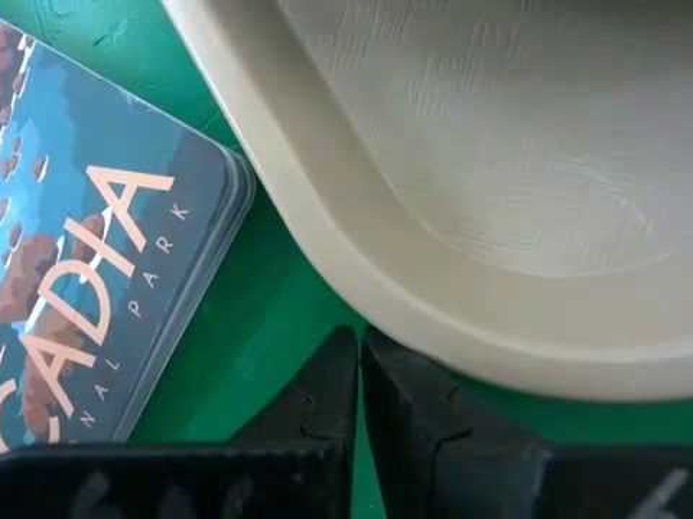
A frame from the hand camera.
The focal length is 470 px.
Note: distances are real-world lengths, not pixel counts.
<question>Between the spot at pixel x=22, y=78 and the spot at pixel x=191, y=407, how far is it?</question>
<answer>Estimated: 11.1 centimeters.</answer>
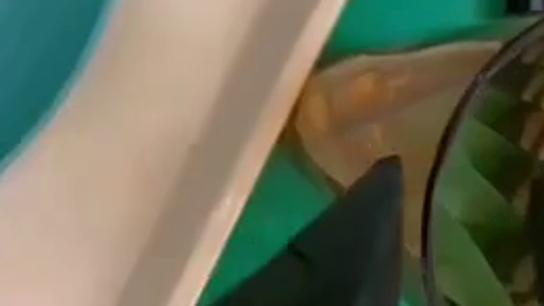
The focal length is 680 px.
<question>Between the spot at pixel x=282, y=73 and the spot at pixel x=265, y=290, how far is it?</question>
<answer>Estimated: 17.8 centimeters.</answer>
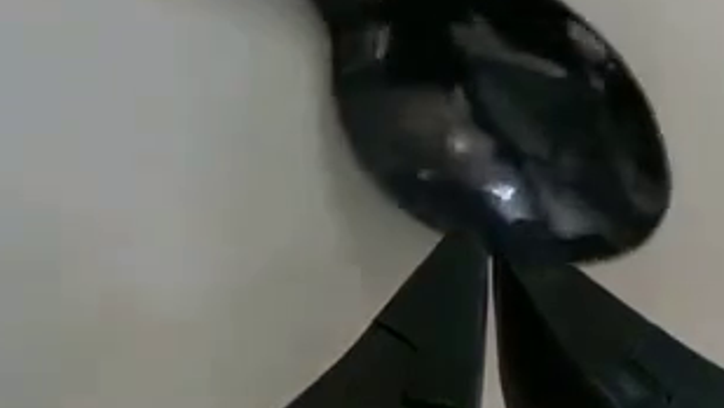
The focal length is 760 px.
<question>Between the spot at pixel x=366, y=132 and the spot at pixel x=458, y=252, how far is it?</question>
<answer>Estimated: 3.4 centimeters.</answer>
